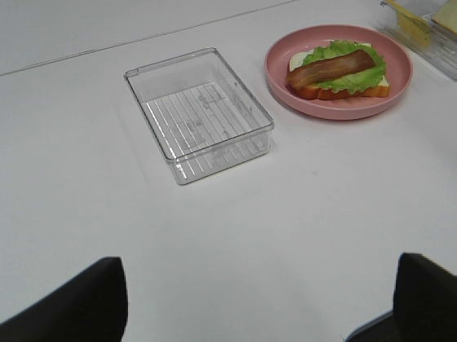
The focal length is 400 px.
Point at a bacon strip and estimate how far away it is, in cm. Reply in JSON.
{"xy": [332, 68], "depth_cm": 55.3}
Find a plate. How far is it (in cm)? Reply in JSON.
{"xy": [303, 40], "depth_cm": 63.6}
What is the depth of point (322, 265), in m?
0.397
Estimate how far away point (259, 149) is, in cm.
49.1
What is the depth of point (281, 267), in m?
0.397
